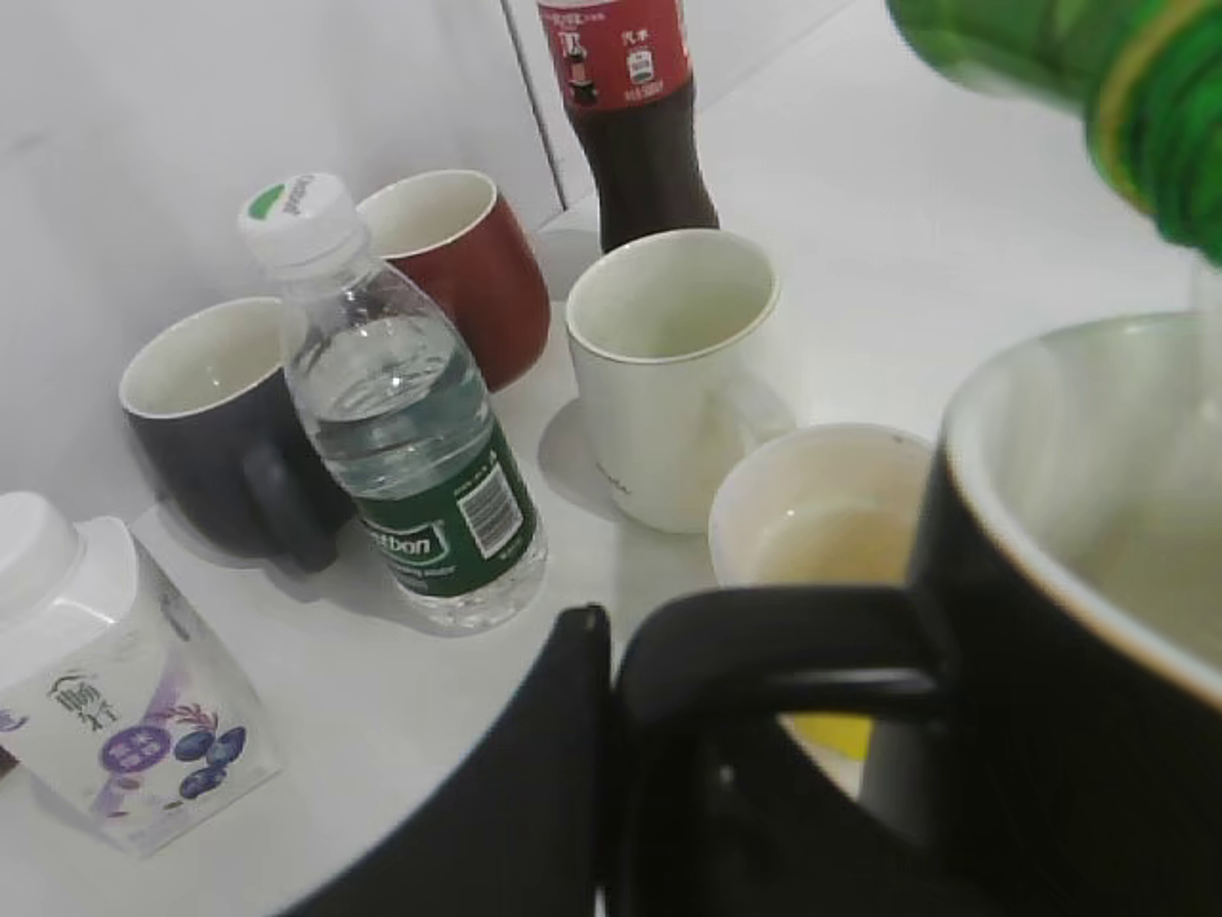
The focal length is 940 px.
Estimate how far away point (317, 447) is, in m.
0.297
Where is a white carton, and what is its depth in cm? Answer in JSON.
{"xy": [96, 677], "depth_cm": 27.0}
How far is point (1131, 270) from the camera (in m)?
0.421
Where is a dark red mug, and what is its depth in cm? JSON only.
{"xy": [461, 258], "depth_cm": 42.2}
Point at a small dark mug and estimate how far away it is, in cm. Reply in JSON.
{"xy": [212, 430], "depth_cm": 35.2}
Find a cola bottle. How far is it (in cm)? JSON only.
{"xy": [631, 106], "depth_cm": 40.6}
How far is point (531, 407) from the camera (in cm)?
44.6
